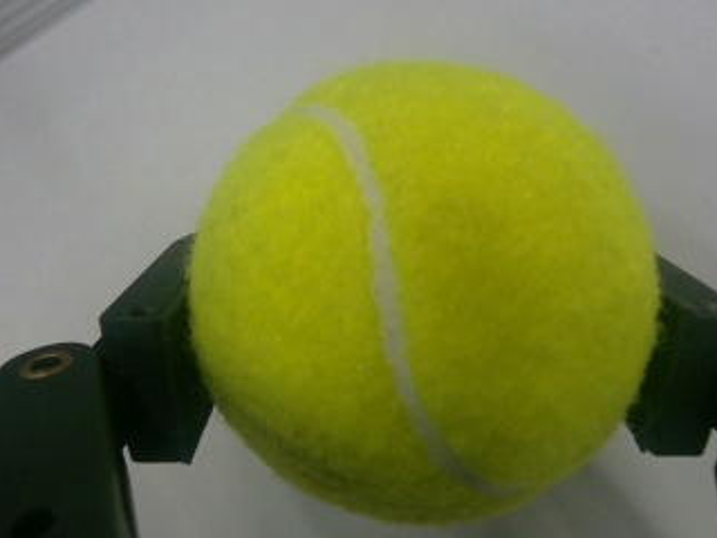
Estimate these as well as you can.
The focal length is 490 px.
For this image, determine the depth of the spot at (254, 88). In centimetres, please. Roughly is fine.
18 centimetres
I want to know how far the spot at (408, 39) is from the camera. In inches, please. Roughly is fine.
7 inches
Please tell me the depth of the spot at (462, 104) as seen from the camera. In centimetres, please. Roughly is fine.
6 centimetres
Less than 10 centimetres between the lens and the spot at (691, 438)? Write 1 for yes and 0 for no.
1
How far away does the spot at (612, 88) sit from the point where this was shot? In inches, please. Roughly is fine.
6 inches
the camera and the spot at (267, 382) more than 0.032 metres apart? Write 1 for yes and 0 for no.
1
